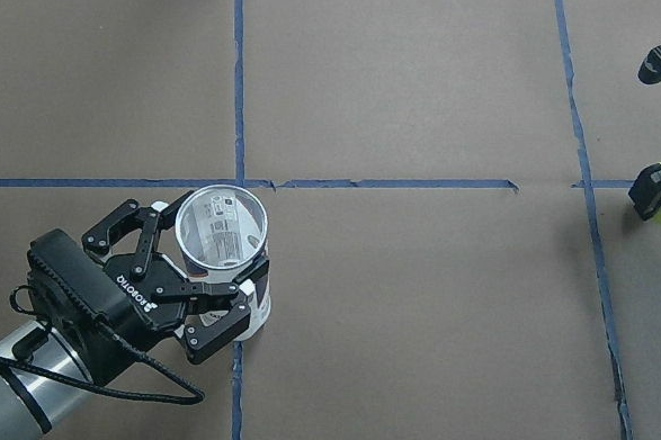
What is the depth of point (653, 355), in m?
0.830
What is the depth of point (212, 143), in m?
0.915
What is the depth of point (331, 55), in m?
0.960
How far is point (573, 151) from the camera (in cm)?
91.4
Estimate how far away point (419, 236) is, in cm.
87.7
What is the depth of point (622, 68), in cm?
95.5
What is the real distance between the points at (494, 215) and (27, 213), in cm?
52.6
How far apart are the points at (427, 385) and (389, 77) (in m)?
0.376
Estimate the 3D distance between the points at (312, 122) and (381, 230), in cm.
15.7
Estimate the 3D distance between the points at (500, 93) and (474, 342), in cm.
31.4
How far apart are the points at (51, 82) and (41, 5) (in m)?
0.117
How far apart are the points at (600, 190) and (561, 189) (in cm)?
4.4
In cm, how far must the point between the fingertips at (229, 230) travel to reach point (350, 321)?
22.6
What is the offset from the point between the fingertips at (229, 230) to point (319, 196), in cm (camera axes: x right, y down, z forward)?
9.4, -5.2, 22.2
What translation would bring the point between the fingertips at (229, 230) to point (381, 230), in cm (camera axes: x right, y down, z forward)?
16.3, -1.3, 21.1
